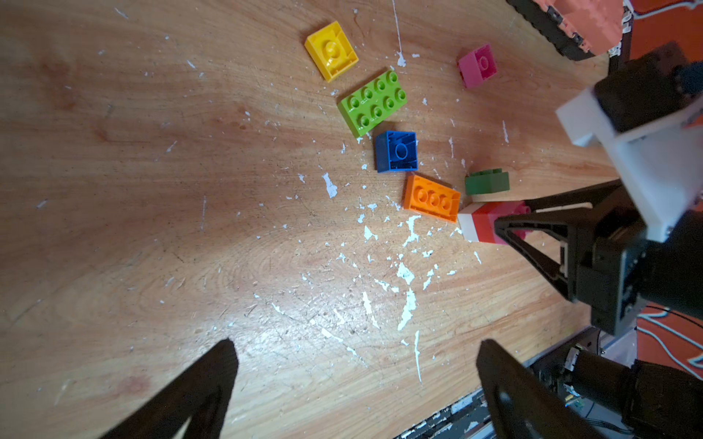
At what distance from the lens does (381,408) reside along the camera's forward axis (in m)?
0.23

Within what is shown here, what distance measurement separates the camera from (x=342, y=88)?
21.3 cm

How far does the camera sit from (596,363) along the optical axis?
358 millimetres

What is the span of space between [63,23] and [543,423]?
0.867 feet

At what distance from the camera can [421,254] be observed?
25.3 centimetres

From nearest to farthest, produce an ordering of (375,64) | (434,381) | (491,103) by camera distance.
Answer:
1. (375,64)
2. (434,381)
3. (491,103)

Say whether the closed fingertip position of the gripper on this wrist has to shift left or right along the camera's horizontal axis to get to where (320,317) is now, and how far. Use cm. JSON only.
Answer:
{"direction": "left", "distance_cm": 2.9}

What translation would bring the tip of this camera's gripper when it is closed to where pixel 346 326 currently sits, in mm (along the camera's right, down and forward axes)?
(-8, 43, 119)

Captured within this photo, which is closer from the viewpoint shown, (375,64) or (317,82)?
(317,82)

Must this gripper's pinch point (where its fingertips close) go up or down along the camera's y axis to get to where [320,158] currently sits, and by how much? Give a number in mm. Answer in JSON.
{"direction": "up", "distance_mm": 92}

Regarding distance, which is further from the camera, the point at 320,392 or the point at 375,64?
the point at 375,64

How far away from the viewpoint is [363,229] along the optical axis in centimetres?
22.2

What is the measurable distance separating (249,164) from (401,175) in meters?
0.14

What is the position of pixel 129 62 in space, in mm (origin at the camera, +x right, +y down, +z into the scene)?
(-136, -84, 148)

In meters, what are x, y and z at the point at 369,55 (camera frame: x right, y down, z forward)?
(0.013, -0.135, 0.226)

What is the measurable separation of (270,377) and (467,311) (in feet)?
0.71

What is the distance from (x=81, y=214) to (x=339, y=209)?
15.9cm

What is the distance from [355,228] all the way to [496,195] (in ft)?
0.66

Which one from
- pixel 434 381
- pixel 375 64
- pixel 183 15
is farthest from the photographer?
pixel 434 381

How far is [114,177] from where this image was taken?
14.4 cm

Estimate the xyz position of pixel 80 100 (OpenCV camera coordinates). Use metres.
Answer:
(-0.155, -0.059, 0.138)

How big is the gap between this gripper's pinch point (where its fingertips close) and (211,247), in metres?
0.12

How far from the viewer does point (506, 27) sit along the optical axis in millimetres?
321

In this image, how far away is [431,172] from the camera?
26.0 centimetres

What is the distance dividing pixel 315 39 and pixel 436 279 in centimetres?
23.7

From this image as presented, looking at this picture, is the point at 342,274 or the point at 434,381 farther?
the point at 434,381

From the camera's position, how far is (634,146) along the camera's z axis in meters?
0.13
